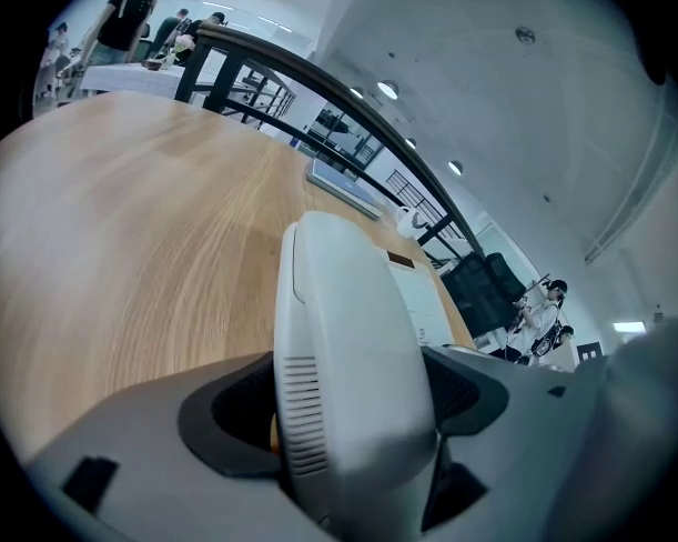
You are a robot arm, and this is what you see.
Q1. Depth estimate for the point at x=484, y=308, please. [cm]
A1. 85.0

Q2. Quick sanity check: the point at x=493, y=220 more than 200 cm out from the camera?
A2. yep

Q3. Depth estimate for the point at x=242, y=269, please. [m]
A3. 0.142

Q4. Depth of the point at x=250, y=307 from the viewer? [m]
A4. 0.128

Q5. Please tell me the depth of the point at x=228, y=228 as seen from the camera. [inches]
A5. 6.2

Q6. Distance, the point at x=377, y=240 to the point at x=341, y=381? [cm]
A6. 34.0

